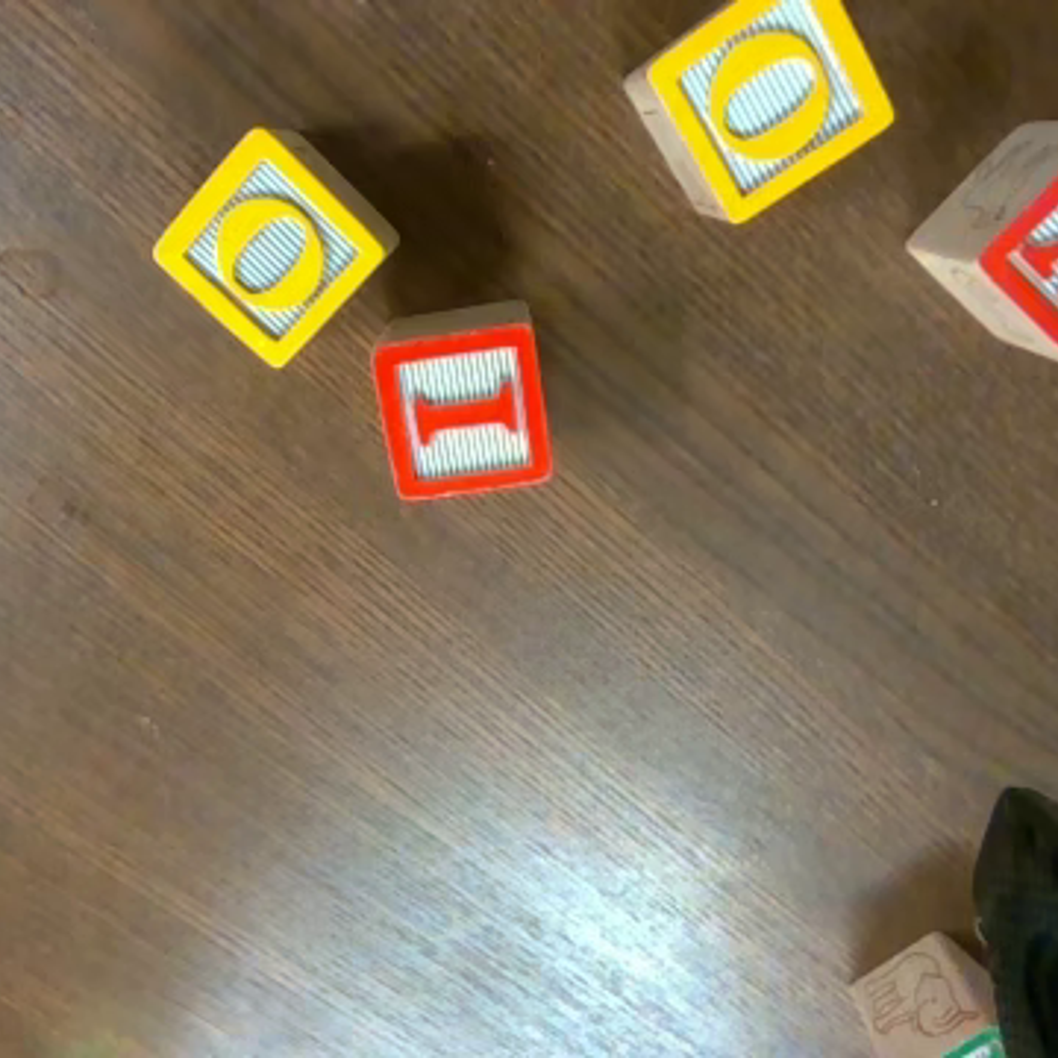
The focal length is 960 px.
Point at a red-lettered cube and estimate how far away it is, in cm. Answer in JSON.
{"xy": [456, 357], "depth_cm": 17.1}
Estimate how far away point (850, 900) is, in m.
0.25
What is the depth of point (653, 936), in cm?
25.5
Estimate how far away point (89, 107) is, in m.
0.19
